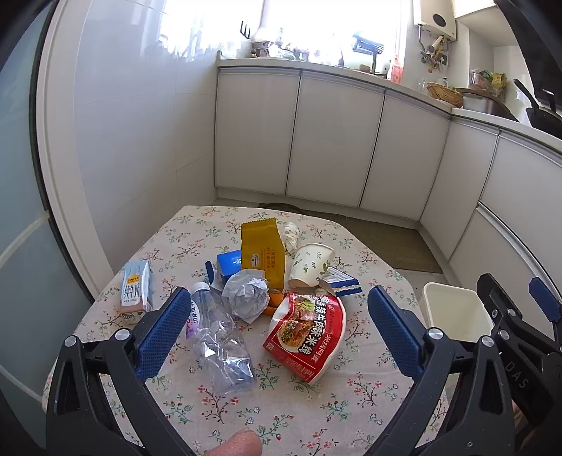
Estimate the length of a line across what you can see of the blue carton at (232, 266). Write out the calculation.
Actual span ≈ 4.2 cm
Edges: (216, 266), (241, 266)
Apparent span = 241 − 216 = 25 px
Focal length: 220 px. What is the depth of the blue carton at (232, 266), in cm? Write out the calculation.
Depth = focal length × actual span / apparent span = 220 × 4.2 / 25 = 37.0 cm
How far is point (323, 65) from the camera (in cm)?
75.3
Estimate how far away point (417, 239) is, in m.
1.070
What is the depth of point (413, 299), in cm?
37.4
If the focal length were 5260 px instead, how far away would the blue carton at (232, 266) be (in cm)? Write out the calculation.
Depth = focal length × actual span / apparent span = 5260 × 4.2 / 25 = 883.7 cm
